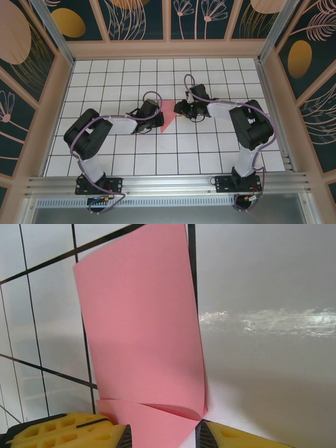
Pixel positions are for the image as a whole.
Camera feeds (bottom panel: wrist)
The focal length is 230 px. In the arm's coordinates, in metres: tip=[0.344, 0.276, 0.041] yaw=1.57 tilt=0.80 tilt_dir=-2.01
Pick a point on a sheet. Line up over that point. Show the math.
Sheet: at (141, 323)
Spot straight below the gripper: (205, 413)
Offset right in the picture ≈ -0.041 m
Offset up in the picture ≈ 0.043 m
Picture right, in the arm's axes = (cos(yaw), sin(yaw)) = (cos(1.57), sin(1.57)) = (0.001, 1.000)
Picture up, in the arm's axes = (-sin(yaw), cos(yaw)) = (-1.000, 0.001)
Move = offset right × picture right + offset up × picture up = -0.041 × (0.001, 1.000) + 0.043 × (-1.000, 0.001) = (-0.043, -0.041) m
New position = tip + move = (0.344, 0.276) + (-0.043, -0.041) = (0.301, 0.235) m
Length of the move = √((-0.043)² + (-0.041)²) = 0.059 m
Lined up already (within 0.02 m)? 0.059 ≥ 0.02, so no
